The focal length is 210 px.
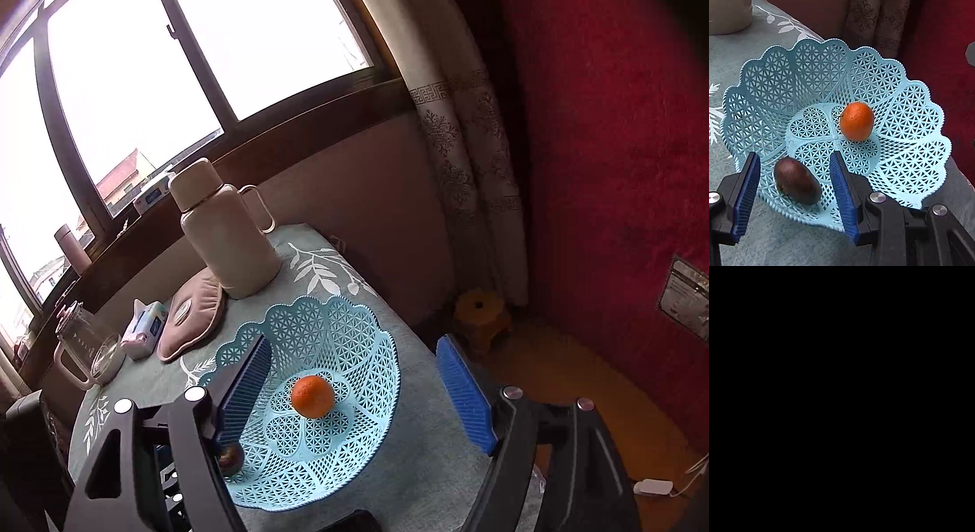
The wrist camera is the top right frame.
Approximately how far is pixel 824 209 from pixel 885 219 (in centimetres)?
9.2

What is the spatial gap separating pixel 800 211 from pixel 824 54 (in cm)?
19.2

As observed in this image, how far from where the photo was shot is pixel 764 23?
343mm

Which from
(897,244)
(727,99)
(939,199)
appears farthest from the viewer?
(939,199)

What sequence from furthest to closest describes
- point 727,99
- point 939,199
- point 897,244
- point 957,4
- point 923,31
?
1. point 923,31
2. point 957,4
3. point 939,199
4. point 727,99
5. point 897,244

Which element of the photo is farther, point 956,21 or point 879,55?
point 956,21

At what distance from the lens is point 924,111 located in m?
0.231

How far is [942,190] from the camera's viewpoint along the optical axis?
21.6 cm

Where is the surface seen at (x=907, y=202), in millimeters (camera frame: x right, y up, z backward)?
(54, -56, -161)

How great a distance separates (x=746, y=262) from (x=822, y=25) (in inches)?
34.97

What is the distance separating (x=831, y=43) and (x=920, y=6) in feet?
2.657

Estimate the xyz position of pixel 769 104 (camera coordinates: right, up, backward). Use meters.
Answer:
(-0.076, 0.029, -0.214)

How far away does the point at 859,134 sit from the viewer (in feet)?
0.688

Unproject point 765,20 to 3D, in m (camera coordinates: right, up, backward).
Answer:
(-0.141, 0.218, -0.352)

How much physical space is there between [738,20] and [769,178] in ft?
1.007

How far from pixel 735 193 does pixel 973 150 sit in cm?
108.4

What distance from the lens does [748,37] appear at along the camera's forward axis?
0.996 feet

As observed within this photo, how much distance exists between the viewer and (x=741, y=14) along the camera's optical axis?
1.005 feet

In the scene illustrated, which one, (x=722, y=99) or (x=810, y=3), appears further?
(x=810, y=3)

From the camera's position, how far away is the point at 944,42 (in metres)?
0.810

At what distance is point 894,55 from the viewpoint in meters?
0.941

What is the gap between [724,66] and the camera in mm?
251
